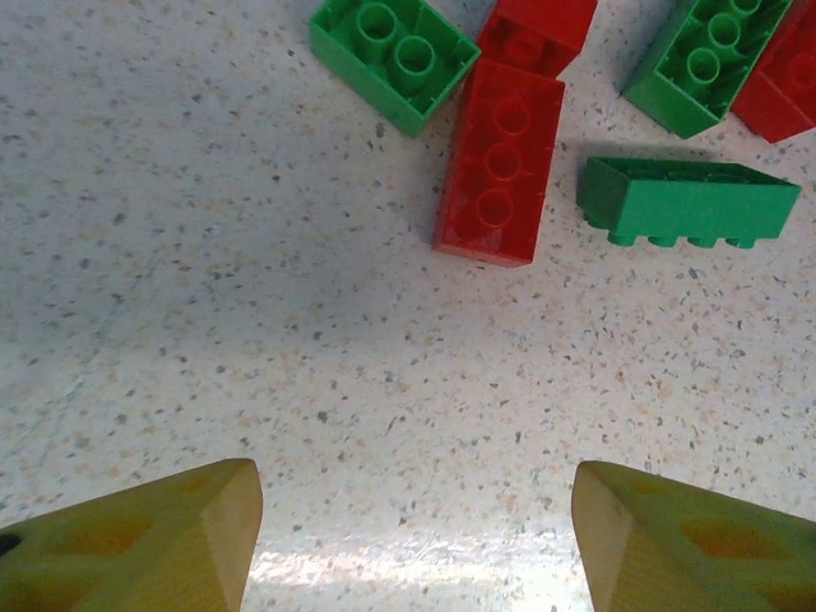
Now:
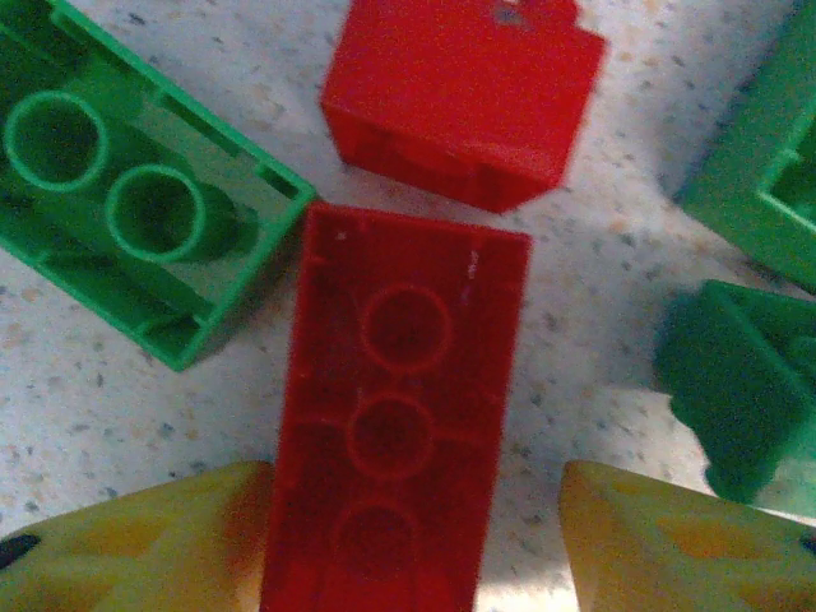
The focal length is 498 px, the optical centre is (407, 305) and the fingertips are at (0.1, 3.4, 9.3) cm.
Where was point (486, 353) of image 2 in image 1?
[545, 132]
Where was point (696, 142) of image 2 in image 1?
[629, 68]
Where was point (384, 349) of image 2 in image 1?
[503, 124]
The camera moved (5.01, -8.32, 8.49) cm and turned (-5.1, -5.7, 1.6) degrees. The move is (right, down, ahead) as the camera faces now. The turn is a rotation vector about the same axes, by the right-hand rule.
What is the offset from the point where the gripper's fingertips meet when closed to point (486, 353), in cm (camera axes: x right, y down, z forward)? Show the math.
Match in image 1: (545, 132)
Lens distortion: small
Corrected for the turn = (545, 132) rotated by (5.1, 5.7, -1.6) degrees = (600, 69)
Parallax in y = 69 - 353 = -284 px
Pixels from centre = 69 - 305 = -236 px
Depth = (focal length × move down - pixels from centre × move ahead) / parallax = (498 × (-8.32) - (-236) × 8.49) / (-284) = (-4143.36 - (-2003.64)) / (-284) = -2139.72 / (-284) = 7.5 cm
Right of the camera = (x - centre x) × depth / focal length = (486 - 407) × 7.5 / 498 = 1.2 cm
Down from the camera = (y - centre y) × depth / focal length = (353 - 305) × 7.5 / 498 = 0.7 cm
Offset = (right, down, depth) - fingertips = (1.2, 0.7, 7.5) - (0.1, 3.4, 9.3) = (1.1, -2.7, -1.8) cm
Between the fingers? no
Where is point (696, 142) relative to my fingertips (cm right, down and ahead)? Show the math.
Match in image 1: (629, 68)
Lens distortion: small
Corrected for the turn = (629, 68) rotated by (5.1, 5.7, -1.6) degrees = (697, -11)
Parallax in y = -11 - 142 = -153 px
Pixels from centre = -11 - 305 = -316 px
Depth = (focal length × move down - pixels from centre × move ahead) / parallax = (498 × (-8.32) - (-316) × 8.49) / (-153) = (-4143.36 - (-2682.84)) / (-153) = -1460.52 / (-153) = 9.5 cm
Right of the camera = (x - centre x) × depth / focal length = (696 - 407) × 9.5 / 498 = 5.5 cm
Down from the camera = (y - centre y) × depth / focal length = (142 - 305) × 9.5 / 498 = -3.1 cm
Offset = (right, down, depth) - fingertips = (5.5, -3.1, 9.5) - (0.1, 3.4, 9.3) = (5.4, -6.5, 0.2) cm
Between the fingers? no
